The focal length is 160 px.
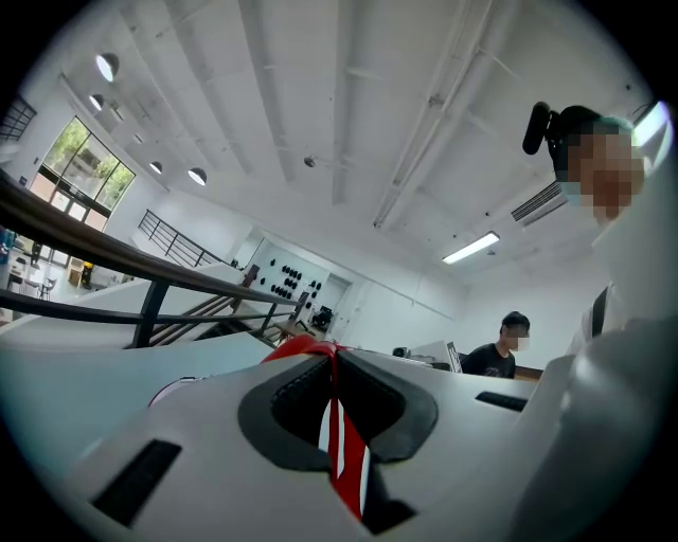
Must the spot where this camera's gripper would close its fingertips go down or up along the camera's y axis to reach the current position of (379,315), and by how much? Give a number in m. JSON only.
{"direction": "down", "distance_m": 0.988}

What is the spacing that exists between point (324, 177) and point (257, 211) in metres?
2.106

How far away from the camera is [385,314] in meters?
3.645

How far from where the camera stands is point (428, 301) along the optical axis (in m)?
3.671

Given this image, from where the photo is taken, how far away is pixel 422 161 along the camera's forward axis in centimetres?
187.5

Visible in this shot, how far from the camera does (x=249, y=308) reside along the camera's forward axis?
4058mm

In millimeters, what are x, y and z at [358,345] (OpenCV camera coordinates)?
(489, 1713, 3509)

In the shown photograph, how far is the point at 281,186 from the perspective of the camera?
429.8 centimetres

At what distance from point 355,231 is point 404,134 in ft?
8.087

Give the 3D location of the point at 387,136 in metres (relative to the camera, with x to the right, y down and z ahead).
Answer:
(0.782, -2.149, 2.016)

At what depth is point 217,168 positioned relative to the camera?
434.6 centimetres

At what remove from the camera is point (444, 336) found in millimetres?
3479

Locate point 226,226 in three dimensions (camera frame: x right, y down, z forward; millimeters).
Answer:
(-3295, -1369, 4099)

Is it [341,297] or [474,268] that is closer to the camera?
[474,268]

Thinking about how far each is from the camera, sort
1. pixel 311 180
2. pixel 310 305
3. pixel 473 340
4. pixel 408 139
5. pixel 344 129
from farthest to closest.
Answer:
pixel 310 305, pixel 311 180, pixel 473 340, pixel 344 129, pixel 408 139

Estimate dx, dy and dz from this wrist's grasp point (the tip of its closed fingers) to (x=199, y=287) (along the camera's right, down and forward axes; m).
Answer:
(-0.647, 0.018, 0.498)

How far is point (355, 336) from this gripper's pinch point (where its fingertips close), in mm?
3763

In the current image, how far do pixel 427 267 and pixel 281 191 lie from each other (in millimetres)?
4606

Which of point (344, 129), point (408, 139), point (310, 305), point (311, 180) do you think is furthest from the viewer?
point (310, 305)

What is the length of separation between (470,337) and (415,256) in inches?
95.30

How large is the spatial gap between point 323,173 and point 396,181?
178.1 cm

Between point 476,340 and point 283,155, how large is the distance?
6276 mm

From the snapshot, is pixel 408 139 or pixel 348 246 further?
pixel 348 246

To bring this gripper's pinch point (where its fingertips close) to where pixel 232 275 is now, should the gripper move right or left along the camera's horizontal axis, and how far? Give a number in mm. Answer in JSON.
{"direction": "left", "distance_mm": 2229}

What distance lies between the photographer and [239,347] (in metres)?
0.794

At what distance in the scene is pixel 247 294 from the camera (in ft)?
3.563
